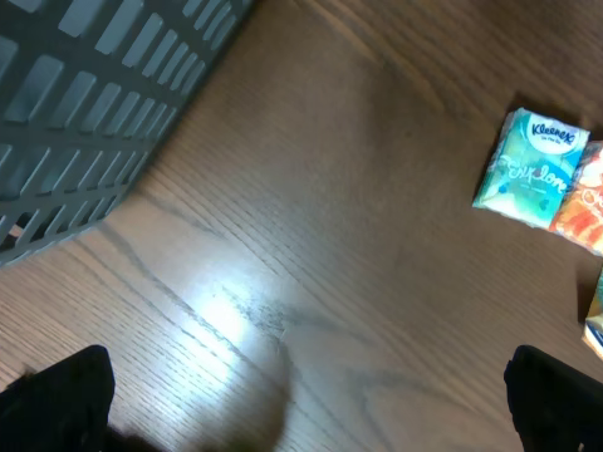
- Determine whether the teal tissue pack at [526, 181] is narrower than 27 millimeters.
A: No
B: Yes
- A: No
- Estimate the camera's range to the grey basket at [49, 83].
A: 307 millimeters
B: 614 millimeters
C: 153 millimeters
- C: 153 millimeters
